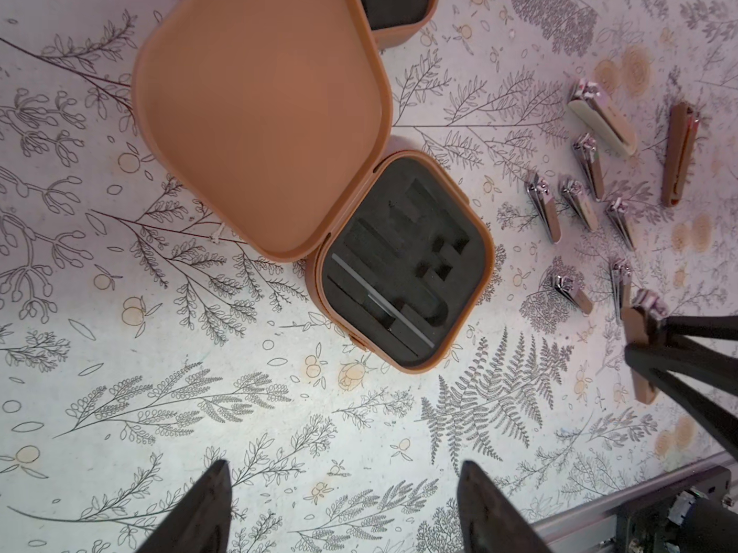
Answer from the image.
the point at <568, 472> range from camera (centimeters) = 31.7
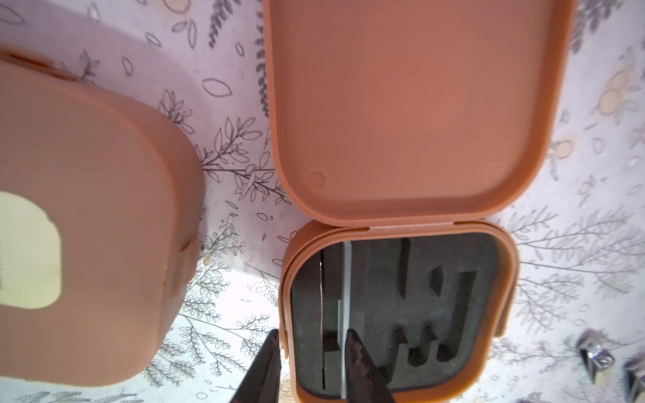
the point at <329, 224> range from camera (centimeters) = 9.1
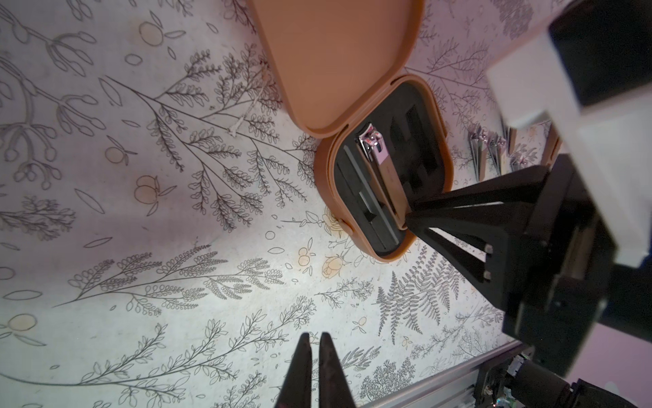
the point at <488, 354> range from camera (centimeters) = 34.3
